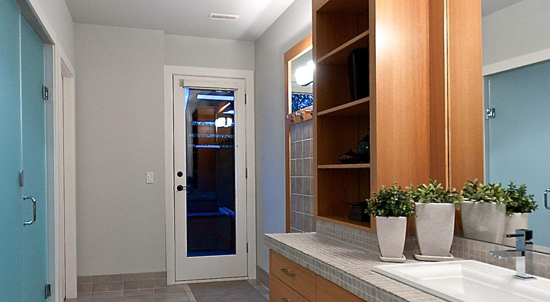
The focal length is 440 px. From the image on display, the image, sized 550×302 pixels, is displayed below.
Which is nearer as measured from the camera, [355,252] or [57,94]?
[355,252]

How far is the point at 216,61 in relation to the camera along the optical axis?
15.5 ft

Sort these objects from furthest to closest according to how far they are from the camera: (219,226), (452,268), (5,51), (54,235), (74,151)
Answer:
1. (219,226)
2. (74,151)
3. (54,235)
4. (5,51)
5. (452,268)

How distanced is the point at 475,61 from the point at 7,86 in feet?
6.85

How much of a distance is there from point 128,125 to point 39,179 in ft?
5.43

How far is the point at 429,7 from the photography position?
2.14 metres

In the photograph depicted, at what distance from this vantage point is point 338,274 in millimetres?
1685

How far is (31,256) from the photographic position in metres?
2.45

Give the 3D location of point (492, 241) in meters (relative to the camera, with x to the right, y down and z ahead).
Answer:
(0.84, 0.35, 1.76)

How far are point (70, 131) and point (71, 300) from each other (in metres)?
1.54

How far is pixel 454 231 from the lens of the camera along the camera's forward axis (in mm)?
1882

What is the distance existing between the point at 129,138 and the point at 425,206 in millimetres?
3207

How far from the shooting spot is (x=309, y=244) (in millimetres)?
2256

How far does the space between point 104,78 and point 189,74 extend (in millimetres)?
872

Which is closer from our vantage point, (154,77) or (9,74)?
(9,74)

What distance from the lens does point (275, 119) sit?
13.6ft

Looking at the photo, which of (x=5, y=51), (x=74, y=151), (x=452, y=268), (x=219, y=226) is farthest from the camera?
(x=219, y=226)

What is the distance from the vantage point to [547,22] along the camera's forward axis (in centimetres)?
160

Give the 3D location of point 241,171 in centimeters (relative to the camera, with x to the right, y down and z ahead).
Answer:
(-38, 23, 471)

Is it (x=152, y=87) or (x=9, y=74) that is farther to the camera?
(x=152, y=87)

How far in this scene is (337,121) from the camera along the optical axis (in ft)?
8.75

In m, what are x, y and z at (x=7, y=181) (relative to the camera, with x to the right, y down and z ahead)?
(-1.27, 0.15, 1.98)

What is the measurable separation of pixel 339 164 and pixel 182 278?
2733 mm
